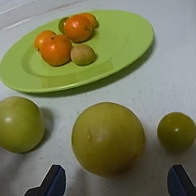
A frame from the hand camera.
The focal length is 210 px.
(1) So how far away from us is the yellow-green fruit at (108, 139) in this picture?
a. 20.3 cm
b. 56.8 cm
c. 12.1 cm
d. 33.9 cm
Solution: c
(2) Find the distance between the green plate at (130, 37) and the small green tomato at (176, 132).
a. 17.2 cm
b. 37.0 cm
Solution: a
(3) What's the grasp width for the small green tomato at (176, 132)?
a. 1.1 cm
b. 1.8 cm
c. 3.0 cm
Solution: c
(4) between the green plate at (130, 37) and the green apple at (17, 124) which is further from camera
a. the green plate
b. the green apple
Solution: a
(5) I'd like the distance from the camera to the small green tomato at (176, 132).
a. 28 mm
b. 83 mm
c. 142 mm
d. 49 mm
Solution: c
